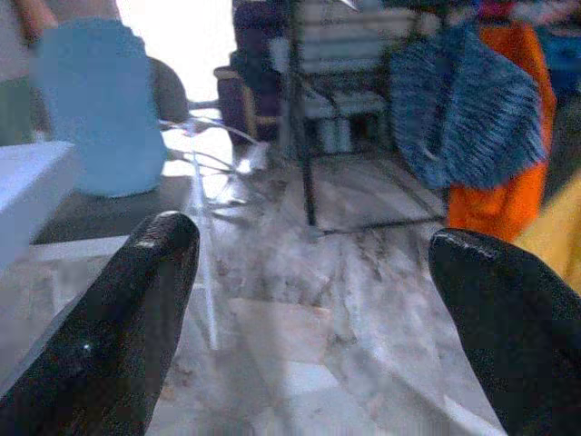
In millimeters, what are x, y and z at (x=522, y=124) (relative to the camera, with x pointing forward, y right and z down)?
(766, 480, -196)

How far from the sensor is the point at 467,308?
0.279 feet

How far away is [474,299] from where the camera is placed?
0.269 feet

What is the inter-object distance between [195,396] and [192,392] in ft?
0.045

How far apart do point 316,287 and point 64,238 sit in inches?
28.02

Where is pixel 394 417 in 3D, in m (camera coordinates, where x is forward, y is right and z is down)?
(0.826, 0.227, 0.448)

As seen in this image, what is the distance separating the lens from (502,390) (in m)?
0.073

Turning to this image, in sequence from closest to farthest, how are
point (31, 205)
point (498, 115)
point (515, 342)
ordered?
point (515, 342), point (31, 205), point (498, 115)

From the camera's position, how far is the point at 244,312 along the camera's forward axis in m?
1.097

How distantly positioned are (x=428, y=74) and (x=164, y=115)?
2.195 feet

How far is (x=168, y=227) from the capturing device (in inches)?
3.39

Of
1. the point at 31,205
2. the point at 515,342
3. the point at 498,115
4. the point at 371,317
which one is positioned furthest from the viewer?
the point at 371,317

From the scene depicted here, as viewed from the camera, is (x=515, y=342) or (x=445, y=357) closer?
(x=515, y=342)

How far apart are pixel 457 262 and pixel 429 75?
912mm

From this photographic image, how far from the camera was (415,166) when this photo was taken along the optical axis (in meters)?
0.961

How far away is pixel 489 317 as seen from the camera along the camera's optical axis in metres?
0.076

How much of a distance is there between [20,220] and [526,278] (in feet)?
1.377

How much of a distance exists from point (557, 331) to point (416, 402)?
922 millimetres

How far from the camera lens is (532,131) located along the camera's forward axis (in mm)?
760

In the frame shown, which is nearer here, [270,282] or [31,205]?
[31,205]

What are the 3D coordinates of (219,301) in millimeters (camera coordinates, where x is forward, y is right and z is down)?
(1144, -231, 257)

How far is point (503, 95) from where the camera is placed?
763 millimetres

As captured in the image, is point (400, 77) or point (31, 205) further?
point (400, 77)
